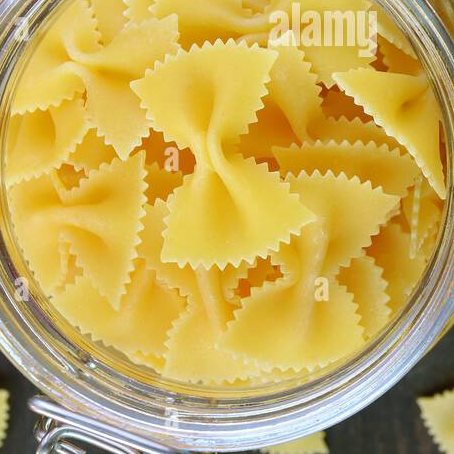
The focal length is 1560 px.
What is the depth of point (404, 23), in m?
0.290
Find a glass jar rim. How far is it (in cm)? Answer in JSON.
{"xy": [82, 358], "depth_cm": 30.5}
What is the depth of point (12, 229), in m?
0.306
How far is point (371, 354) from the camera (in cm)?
29.0
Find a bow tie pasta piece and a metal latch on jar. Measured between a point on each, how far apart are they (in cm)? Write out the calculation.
Bow tie pasta piece: at (221, 174), depth ≈ 28.0 cm
Metal latch on jar: at (74, 450), depth ≈ 30.7 cm
Gap across the image ≈ 6.4 cm
Depth gap = 30.7 − 28.0 = 2.7 cm
Distance = √(gap across the image² + depth gap²) = √(6.4² + 2.7²) = 6.9 cm
